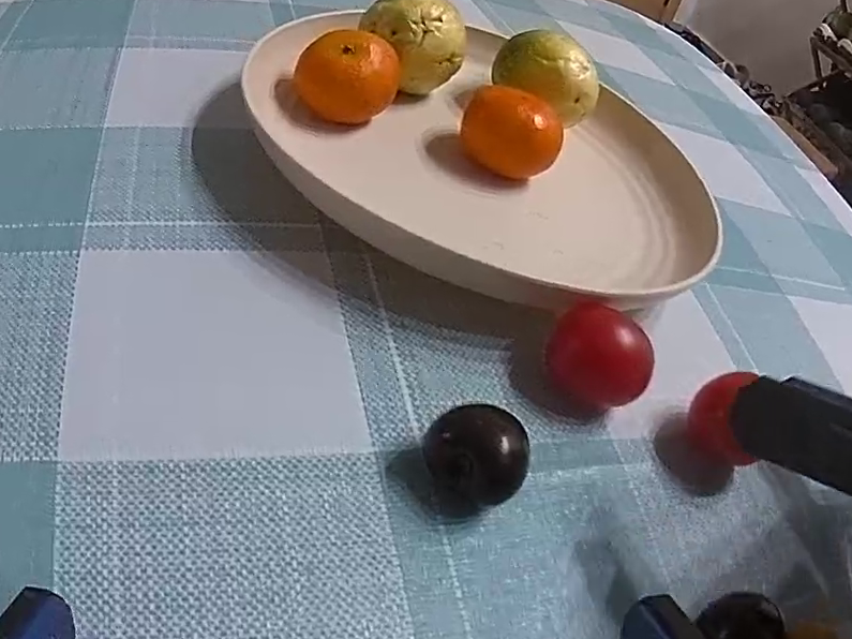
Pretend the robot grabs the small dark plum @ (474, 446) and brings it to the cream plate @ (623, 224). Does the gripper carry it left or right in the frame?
right
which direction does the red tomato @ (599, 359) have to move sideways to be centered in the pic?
left
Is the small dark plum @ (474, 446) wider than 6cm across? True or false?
False.
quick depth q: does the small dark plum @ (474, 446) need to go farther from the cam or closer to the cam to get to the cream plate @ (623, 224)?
farther
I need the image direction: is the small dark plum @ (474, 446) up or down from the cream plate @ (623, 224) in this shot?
down
